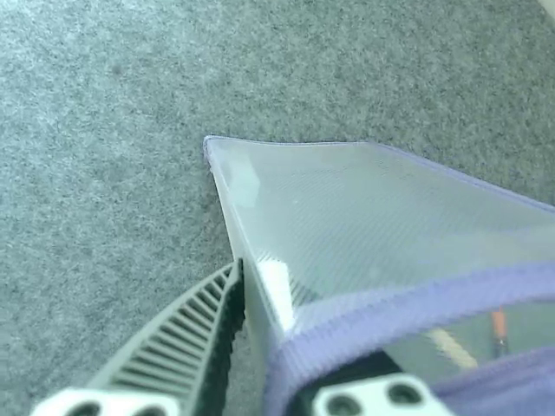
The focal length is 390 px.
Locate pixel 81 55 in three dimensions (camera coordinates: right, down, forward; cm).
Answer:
(-12.4, -9.8, 25.0)

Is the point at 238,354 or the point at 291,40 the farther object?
the point at 291,40

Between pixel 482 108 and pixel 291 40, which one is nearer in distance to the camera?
pixel 291 40

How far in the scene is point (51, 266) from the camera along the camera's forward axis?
23.3 centimetres

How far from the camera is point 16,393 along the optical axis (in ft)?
0.727

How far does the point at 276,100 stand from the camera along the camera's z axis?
0.282 metres

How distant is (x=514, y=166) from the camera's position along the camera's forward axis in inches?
13.18

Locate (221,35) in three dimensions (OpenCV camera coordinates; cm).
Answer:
(-3.8, -12.2, 27.6)

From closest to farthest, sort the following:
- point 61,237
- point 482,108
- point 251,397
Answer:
point 61,237, point 251,397, point 482,108

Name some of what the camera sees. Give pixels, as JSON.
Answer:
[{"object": "pale stick", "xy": [451, 347]}]

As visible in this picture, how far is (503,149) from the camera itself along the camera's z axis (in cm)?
33.3

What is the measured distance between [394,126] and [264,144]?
108 millimetres

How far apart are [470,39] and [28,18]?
0.335 m

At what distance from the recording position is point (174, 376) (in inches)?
3.38

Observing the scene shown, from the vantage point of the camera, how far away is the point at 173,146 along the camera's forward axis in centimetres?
25.9

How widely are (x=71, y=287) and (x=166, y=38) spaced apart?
0.563ft

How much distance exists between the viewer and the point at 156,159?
0.255 meters

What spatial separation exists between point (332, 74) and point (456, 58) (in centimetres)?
11.6
